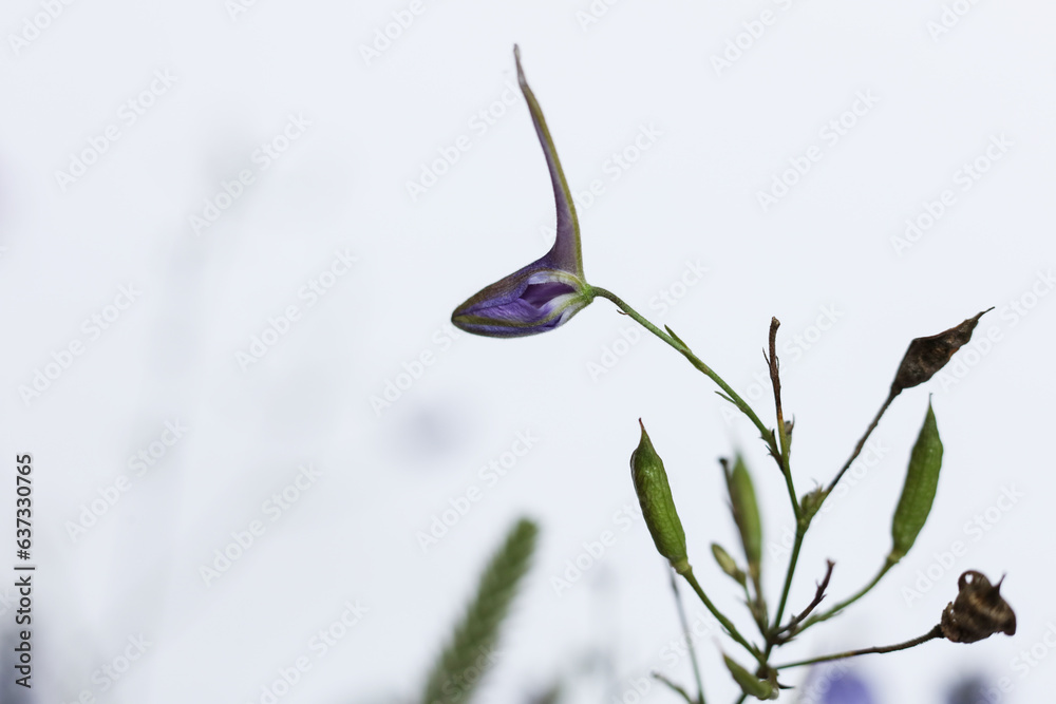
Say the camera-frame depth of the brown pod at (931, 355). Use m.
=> Roughly 0.115 meters.
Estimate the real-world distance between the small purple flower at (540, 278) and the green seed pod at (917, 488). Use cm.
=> Roughly 3.7 centimeters.
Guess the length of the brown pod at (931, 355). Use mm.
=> Roughly 11 millimeters.
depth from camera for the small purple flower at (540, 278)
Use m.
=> Roughly 0.118 meters.
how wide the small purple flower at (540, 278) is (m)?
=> Roughly 0.010 meters.
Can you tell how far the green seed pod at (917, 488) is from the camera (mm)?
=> Roughly 119 millimeters.
